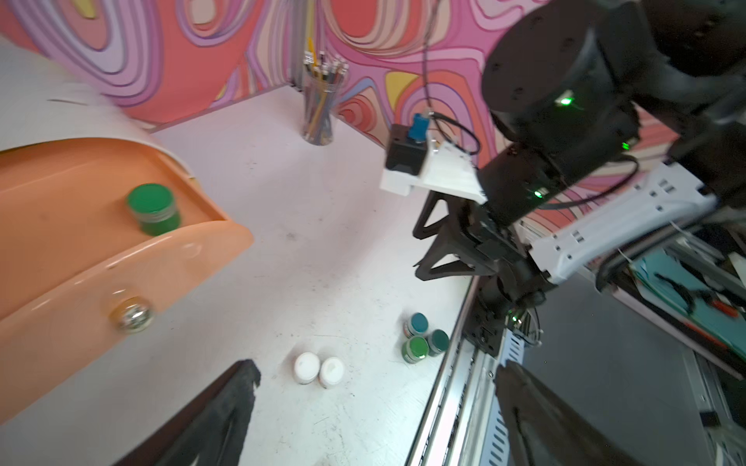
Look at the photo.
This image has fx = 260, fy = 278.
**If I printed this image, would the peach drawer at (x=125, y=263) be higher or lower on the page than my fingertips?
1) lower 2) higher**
2

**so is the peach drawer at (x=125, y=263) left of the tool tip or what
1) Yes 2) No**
1

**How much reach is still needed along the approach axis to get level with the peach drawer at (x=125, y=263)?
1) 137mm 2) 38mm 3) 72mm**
3

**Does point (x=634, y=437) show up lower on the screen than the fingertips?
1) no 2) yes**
2

